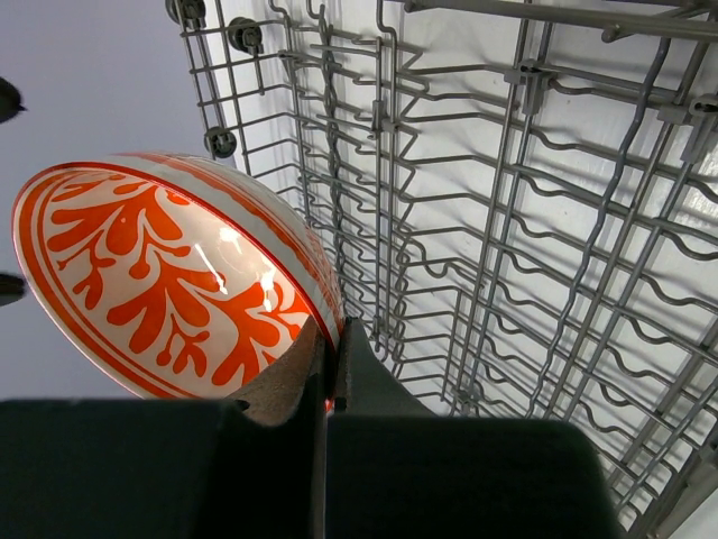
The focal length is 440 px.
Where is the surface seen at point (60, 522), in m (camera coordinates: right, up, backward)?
(-0.020, -0.016, -0.029)

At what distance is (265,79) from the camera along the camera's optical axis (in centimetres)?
46.7

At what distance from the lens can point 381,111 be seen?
0.350 metres

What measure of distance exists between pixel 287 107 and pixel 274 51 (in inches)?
2.16

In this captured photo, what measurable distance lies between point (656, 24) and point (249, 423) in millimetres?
239

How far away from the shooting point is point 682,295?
0.753 ft

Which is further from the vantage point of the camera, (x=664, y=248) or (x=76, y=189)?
(x=664, y=248)

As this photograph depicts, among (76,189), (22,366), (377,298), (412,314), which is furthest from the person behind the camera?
(22,366)

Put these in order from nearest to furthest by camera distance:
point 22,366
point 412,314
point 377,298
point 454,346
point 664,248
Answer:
1. point 664,248
2. point 454,346
3. point 412,314
4. point 377,298
5. point 22,366

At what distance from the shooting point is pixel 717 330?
222 millimetres

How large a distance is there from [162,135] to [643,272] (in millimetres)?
556

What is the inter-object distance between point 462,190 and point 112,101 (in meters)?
0.441

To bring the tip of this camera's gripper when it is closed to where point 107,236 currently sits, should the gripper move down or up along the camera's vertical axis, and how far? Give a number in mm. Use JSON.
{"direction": "up", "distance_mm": 31}

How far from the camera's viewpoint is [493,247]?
31.8cm

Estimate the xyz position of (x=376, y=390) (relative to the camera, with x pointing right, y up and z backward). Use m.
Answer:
(0.004, -0.022, -0.083)

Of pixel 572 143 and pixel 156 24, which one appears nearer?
pixel 572 143

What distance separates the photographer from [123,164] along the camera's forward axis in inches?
4.39

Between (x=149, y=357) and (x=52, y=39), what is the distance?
46.1cm

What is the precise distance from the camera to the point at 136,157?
0.116 m

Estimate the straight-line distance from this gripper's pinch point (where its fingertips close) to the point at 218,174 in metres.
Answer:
0.062

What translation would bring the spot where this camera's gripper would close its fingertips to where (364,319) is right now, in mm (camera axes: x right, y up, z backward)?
(14, -39, -380)

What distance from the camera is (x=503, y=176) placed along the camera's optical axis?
0.288 m

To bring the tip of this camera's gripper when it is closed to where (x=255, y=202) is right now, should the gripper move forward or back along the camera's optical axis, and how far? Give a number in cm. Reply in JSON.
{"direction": "back", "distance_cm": 3.2}

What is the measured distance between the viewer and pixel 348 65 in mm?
361

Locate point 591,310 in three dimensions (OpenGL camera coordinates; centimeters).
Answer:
(14.7, -2.4, -27.3)

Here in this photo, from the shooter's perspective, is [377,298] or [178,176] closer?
[178,176]

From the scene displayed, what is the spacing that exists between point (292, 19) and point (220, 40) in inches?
5.59
